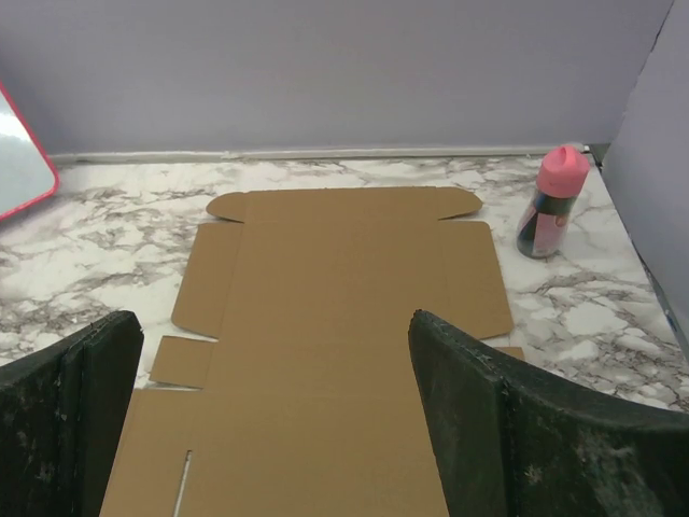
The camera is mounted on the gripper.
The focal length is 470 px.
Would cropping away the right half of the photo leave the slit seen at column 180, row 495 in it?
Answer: Yes.
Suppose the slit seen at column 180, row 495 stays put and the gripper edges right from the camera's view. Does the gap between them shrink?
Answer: No.
